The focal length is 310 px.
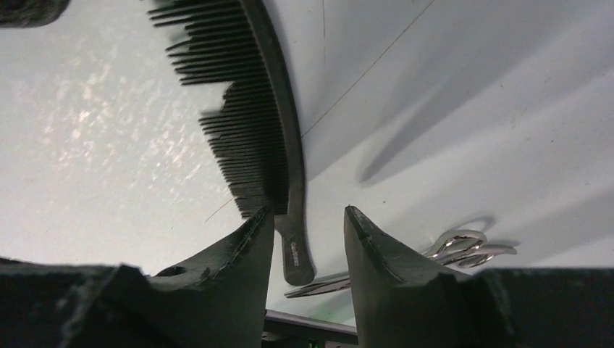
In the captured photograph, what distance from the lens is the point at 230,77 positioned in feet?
0.34

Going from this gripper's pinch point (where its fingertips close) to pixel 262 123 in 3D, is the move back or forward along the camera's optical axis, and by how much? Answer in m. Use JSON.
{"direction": "back", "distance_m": 0.031}

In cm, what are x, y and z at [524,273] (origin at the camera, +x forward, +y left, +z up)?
(3.5, -2.4, -1.1)

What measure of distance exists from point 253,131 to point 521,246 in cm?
21.2

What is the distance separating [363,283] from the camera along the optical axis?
9.2 centimetres

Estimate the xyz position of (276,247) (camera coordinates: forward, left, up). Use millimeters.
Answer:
(191, 20, -44)

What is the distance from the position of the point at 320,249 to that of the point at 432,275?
133 mm

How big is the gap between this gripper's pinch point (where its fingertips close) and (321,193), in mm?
12

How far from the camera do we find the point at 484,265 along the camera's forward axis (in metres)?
0.24

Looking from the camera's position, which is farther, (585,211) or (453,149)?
(585,211)

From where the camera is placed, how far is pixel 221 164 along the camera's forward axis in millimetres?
135

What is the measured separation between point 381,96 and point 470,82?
33mm

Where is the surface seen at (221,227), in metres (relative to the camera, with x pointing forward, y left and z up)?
(0.170, 0.048, -0.028)

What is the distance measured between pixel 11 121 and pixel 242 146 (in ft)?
0.27

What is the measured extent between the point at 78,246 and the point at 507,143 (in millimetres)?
228

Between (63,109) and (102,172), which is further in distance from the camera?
(102,172)

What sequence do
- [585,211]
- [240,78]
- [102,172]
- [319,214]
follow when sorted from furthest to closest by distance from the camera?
[585,211], [319,214], [102,172], [240,78]

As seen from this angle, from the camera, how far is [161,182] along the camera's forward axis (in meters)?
0.14

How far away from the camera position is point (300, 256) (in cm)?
20.0

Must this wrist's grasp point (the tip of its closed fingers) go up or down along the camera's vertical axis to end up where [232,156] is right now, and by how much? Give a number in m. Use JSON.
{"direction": "up", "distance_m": 0.025}

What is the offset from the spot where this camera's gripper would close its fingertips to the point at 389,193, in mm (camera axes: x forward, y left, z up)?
(11, -42, 8)

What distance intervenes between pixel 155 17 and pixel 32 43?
38 mm

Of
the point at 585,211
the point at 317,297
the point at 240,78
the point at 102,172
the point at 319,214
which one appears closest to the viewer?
the point at 240,78

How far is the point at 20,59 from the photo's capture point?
94 millimetres

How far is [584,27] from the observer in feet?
0.34

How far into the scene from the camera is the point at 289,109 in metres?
0.12

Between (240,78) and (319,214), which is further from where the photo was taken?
(319,214)
